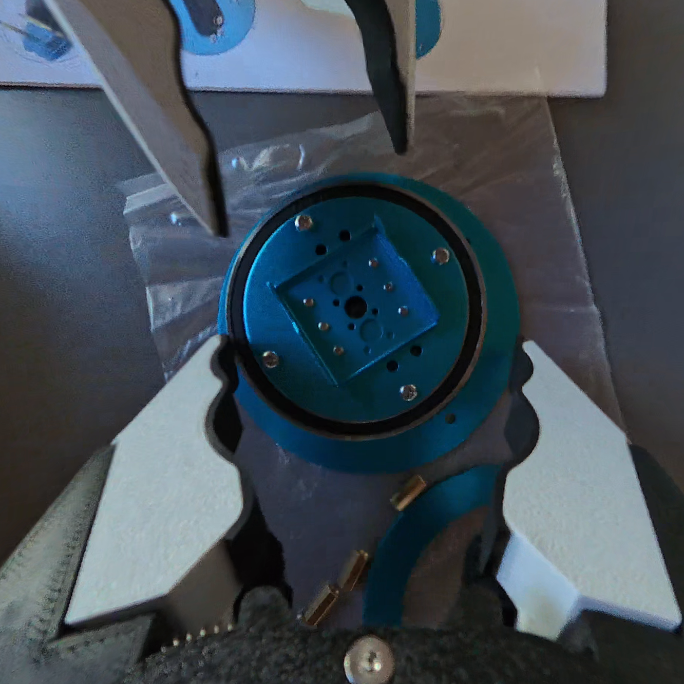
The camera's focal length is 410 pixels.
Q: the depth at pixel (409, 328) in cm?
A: Maybe 14.7 cm.
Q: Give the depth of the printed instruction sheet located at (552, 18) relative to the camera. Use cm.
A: Maybe 17.6 cm.
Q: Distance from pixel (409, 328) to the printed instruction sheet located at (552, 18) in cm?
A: Best guess: 14.6 cm.
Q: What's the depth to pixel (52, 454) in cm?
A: Somewhere near 17.4 cm.
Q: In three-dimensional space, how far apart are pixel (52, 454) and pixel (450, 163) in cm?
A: About 19.9 cm apart.
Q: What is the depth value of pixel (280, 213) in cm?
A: That's 15.9 cm.
